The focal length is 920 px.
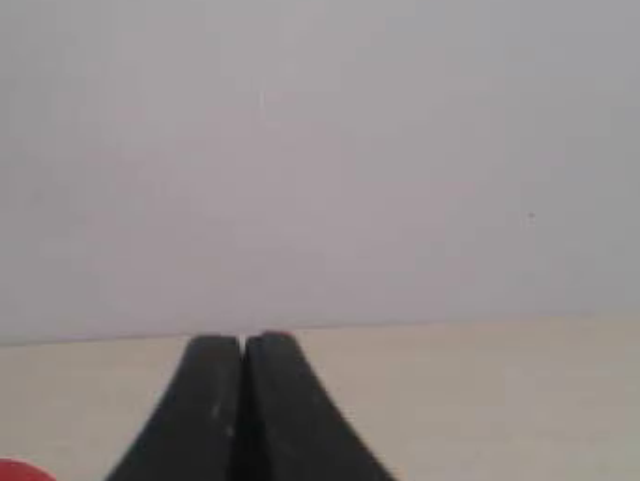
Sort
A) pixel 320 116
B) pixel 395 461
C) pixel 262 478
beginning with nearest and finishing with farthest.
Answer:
pixel 262 478
pixel 395 461
pixel 320 116

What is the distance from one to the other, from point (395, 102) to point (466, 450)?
244mm

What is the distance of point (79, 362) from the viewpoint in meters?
0.700

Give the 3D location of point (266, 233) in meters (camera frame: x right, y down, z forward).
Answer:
(-0.041, -0.006, 0.707)

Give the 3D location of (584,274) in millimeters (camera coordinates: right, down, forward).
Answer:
(198, 24, 726)

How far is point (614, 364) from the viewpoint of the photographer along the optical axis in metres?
0.656

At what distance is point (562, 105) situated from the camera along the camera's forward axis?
67.3 cm

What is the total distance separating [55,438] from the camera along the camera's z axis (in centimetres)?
60.1

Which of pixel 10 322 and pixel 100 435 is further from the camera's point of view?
pixel 10 322

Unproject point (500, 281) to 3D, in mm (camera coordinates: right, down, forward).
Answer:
(136, 30, 726)

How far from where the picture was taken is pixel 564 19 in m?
0.648

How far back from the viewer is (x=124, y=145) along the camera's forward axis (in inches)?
26.57

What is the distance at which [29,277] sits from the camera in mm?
717

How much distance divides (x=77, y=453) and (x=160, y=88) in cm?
25.7

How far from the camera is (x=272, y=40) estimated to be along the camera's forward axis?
0.647 m

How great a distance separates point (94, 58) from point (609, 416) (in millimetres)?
414

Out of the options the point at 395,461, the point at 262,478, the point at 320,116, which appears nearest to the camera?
the point at 262,478

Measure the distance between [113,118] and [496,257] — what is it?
30.7 cm

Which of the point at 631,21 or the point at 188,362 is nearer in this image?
the point at 188,362

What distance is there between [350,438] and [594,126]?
625 mm

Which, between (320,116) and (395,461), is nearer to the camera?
(395,461)

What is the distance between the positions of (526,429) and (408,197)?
0.190m

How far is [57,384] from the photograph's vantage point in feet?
2.190
